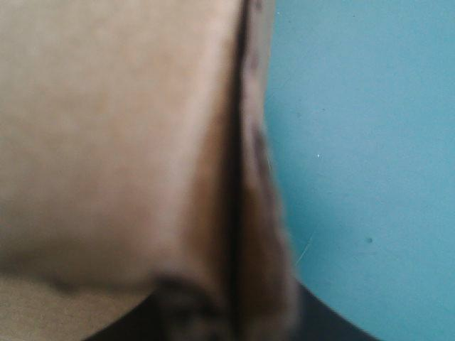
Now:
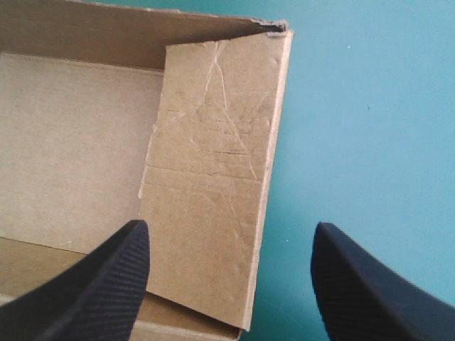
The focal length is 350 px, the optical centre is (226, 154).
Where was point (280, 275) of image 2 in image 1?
[312, 200]
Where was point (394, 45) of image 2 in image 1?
out of view
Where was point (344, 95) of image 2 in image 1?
out of view
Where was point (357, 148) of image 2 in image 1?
[418, 28]
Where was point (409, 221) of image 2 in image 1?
out of view
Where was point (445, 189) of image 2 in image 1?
out of view
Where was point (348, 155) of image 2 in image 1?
[406, 38]
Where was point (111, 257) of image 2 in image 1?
on the gripper
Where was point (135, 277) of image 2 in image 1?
on the gripper
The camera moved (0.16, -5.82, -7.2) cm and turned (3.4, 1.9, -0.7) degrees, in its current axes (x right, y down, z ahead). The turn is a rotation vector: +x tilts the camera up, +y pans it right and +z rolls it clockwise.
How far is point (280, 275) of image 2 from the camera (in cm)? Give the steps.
Match in image 1: (312, 200)
Lens distortion: small
Corrected for the turn = (312, 200) rotated by (-3.4, -1.9, 0.7) degrees = (300, 222)
Disparity in y = 222 − 275 = -53 px
Pixels from centre = 222 − 154 = 68 px
Depth = (focal length × move down − pixels from centre × move ahead) / disparity = (350 × (-5.82) − 68 × (-7.2)) / (-53) = (-2037 − (-489.6)) / (-53) = -1547.4 / (-53) = 29.2 cm
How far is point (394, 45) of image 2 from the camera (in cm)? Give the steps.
Match in image 1: out of view, so can't triangulate
Depth ≈ 30.6 cm
